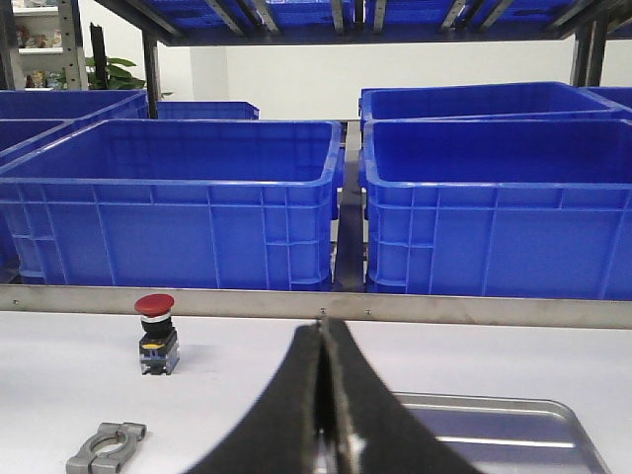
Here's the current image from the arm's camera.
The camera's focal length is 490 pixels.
Q: For this image, is the camera closer to the spot at pixel <440, 95> or not, when compared with the spot at pixel <360, 217>? Format: JSON
A: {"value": false}
Q: The spot at pixel <84, 65> is how far from the spot at pixel <141, 381>, in inches? Format: JSON
A: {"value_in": 60.0}
Q: Okay, the spot at pixel <141, 381> versus the spot at pixel <234, 293>: which one's closer to the camera? Format: JSON
A: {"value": "spot at pixel <141, 381>"}
Q: From where this photo was taken, how far away is the spot at pixel <20, 323>, in inches? Format: JSON
A: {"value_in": 24.1}
